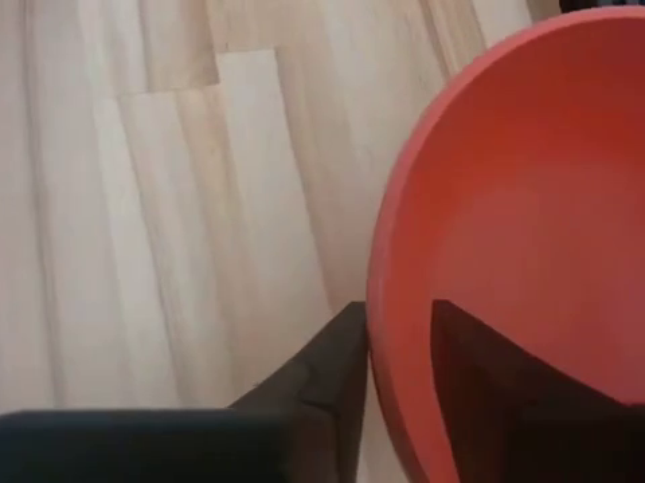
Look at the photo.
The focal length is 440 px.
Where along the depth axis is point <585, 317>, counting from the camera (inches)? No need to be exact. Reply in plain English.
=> Point <585, 317> is at a depth of 5in.
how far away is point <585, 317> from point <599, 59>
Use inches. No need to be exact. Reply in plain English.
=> The distance from point <599, 59> to point <585, 317> is 3in.
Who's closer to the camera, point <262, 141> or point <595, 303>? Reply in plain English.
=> Between point <262, 141> and point <595, 303>, the lens is nearest to point <595, 303>.
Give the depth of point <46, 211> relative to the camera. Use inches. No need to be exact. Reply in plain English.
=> By my estimate, point <46, 211> is 6in from the camera.
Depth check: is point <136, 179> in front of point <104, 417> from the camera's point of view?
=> No.
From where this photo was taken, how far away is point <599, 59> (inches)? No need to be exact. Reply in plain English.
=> The depth of point <599, 59> is 4in.
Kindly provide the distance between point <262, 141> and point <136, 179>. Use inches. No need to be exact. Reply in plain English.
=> In the real scene, point <262, 141> and point <136, 179> are separated by 2in, point to point.
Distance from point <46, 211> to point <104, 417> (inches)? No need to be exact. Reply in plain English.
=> From point <104, 417> to point <46, 211> it is 6in.
